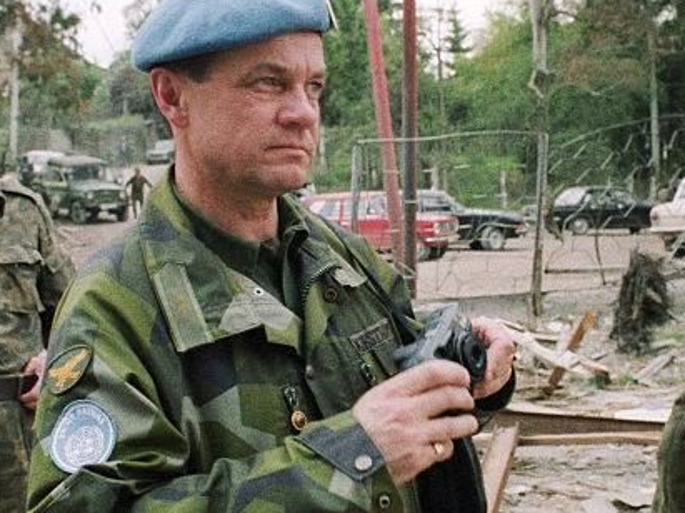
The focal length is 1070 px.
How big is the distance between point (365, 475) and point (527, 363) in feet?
24.4

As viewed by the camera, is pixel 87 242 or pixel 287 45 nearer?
pixel 287 45

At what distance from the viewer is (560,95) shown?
41116mm

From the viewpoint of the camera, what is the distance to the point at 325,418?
152 centimetres

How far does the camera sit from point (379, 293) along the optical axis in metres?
1.86

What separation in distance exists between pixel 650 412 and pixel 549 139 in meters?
5.71

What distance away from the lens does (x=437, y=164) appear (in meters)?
16.8

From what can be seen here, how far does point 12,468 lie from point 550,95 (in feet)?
128

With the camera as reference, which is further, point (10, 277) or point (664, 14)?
point (664, 14)

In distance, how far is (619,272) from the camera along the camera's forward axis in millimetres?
13201

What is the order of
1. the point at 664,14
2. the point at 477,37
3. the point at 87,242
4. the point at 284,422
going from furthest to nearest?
the point at 477,37 → the point at 664,14 → the point at 87,242 → the point at 284,422

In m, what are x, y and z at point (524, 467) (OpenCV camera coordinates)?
(1.11, 1.29, 6.48)

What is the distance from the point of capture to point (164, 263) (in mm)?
1603

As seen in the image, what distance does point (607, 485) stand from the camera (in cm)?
602

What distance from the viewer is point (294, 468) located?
1342 mm

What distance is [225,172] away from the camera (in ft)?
5.45

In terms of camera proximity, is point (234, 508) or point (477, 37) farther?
point (477, 37)

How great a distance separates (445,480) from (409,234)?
972 cm

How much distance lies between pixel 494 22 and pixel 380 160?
51375 mm

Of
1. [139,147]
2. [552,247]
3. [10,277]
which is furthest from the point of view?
[139,147]

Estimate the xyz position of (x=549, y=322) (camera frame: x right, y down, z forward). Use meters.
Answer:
(2.22, 0.71, 11.38)

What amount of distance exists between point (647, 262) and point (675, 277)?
8.01ft

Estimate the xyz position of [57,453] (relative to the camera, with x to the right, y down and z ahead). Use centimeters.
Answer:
(-37, 26, 138)
